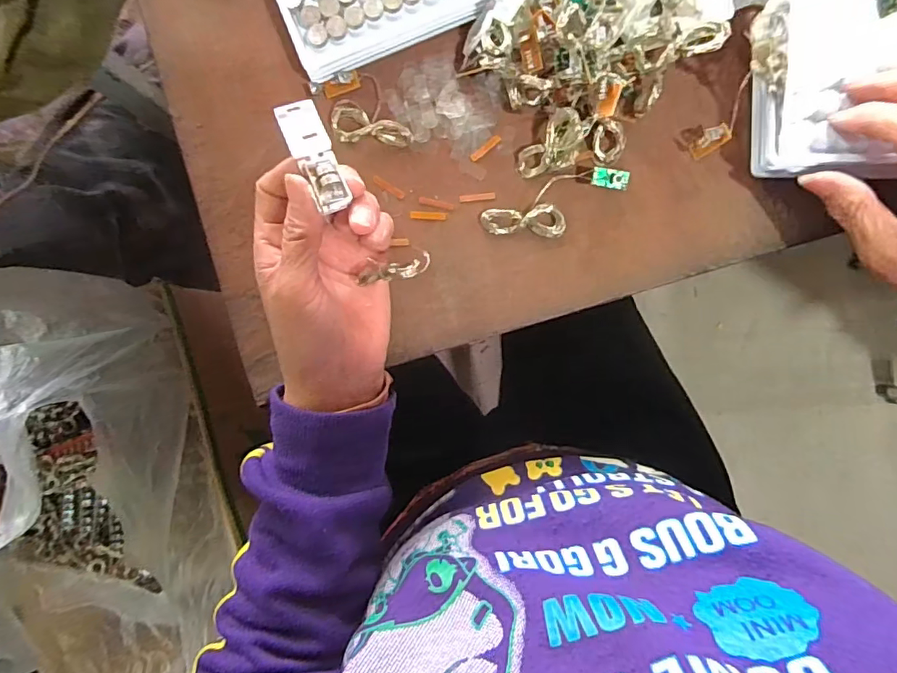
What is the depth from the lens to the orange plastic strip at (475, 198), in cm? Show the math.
Opposite edges: (458, 199), (495, 196)
Actual span parallel to the image plane: about 2.2 cm
Span in the image = sqrt((495 - 458)^2 + (199 - 196)^2) = 37 px
Focal length: about 510 px
Depth = focal length * actual span / span in the image = 510 * 2.2 / 37 = 30.3 cm
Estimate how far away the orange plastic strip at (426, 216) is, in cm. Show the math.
Opposite edges: (409, 215), (447, 217)
Actual span parallel to the image plane: about 2.3 cm
Span in the image = sqrt((447 - 409)^2 + (217 - 215)^2) = 38 px
Depth = focal length * actual span / span in the image = 510 * 2.3 / 38 = 30.9 cm
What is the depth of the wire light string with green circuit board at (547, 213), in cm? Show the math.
Opposite edges: (497, 235), (628, 171)
Actual span parallel to the image plane: about 8.6 cm
Span in the image = sqrt((628 - 497)^2 + (235 - 171)^2) = 146 px
Depth = focal length * actual span / span in the image = 510 * 8.6 / 146 = 30.0 cm
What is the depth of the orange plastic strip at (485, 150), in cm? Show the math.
Opposite edges: (471, 161), (499, 136)
Actual span parallel to the image plane: about 2.3 cm
Span in the image = sqrt((499 - 471)^2 + (161 - 136)^2) = 38 px
Depth = focal length * actual span / span in the image = 510 * 2.3 / 38 = 30.9 cm
